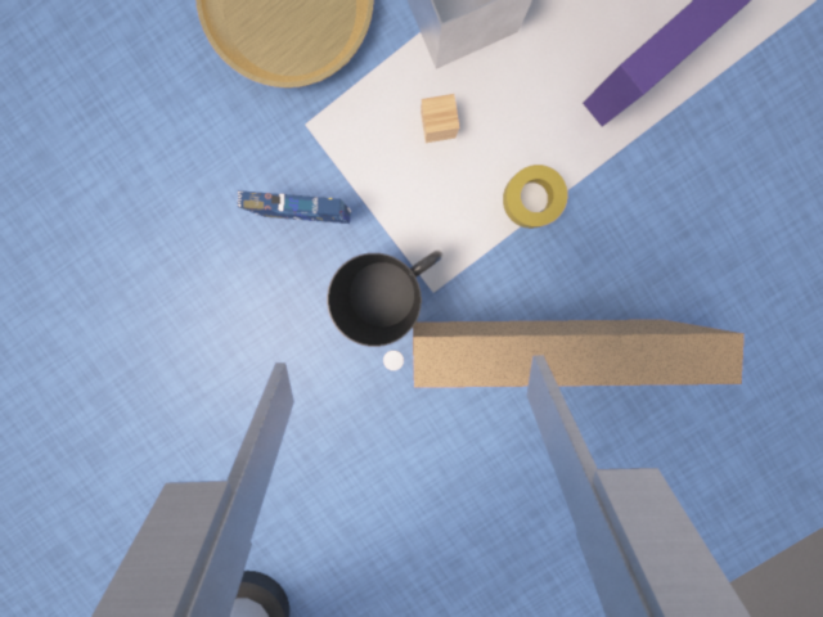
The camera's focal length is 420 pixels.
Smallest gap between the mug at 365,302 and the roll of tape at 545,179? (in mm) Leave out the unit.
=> 85
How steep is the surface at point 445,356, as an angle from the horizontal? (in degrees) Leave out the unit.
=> 0
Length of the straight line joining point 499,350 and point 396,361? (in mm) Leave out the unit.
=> 138
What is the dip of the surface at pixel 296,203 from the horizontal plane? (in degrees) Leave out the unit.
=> 1
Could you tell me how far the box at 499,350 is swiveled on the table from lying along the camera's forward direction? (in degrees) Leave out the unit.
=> 89
